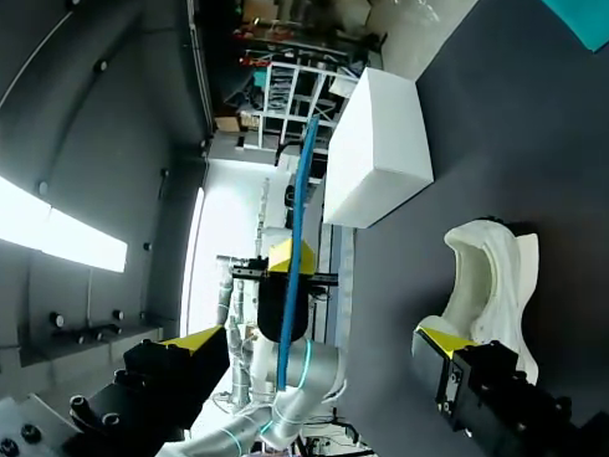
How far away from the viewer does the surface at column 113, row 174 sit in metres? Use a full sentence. The picture puts the surface at column 113, row 174 at a depth of 2.87 m.
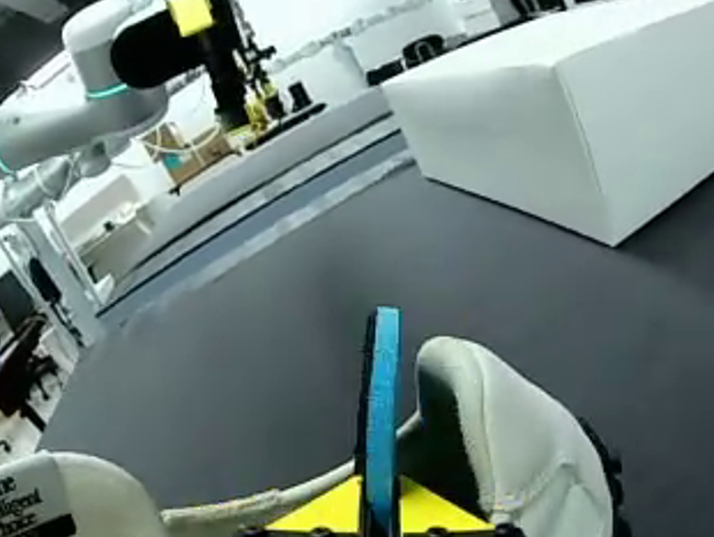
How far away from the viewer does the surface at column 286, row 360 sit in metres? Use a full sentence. The picture puts the surface at column 286, row 360 at a depth of 0.41 m.
